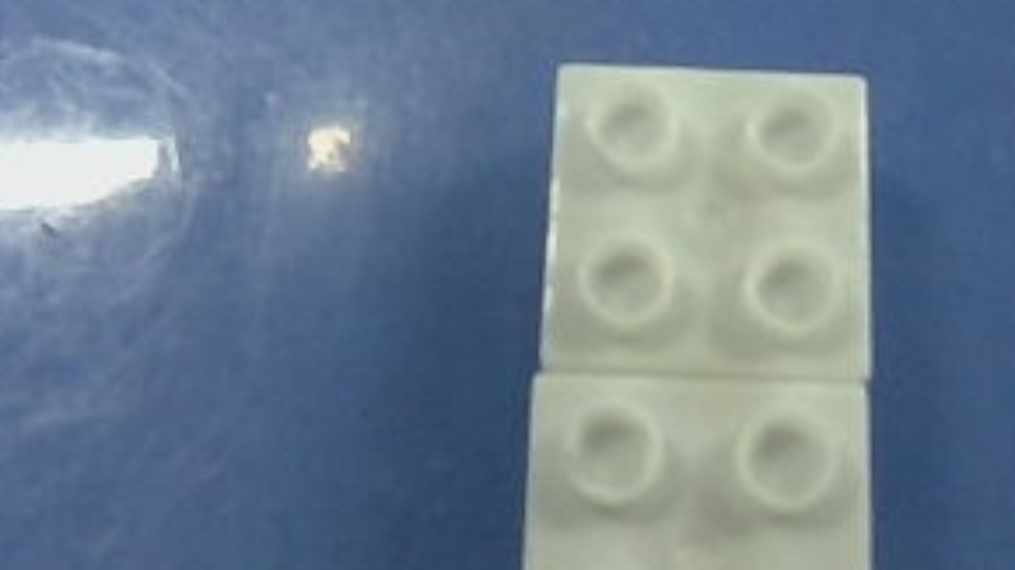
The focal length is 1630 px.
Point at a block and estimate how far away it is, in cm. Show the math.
Pixel: (708, 187)
Edges: (550, 218), (864, 227)
Size in pixels = sqrt((864 - 550)^2 + (227 - 218)^2) = 314 px
Actual size ≈ 3.1 cm
Depth = focal length * actual size / size in pixels = 1630 * 3.1 / 314 = 16.1 cm
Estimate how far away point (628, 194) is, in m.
0.161
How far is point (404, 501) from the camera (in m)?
0.171
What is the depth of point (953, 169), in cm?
18.4
